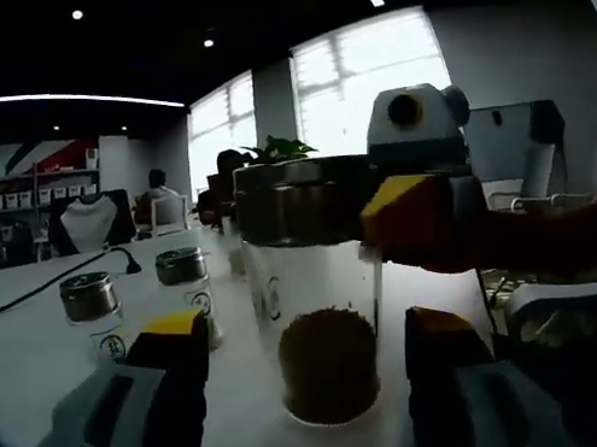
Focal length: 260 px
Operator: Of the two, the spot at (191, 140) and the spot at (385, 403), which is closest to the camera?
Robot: the spot at (385, 403)
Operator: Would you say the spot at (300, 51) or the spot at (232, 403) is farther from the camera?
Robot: the spot at (300, 51)
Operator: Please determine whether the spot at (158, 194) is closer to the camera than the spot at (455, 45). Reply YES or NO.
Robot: NO
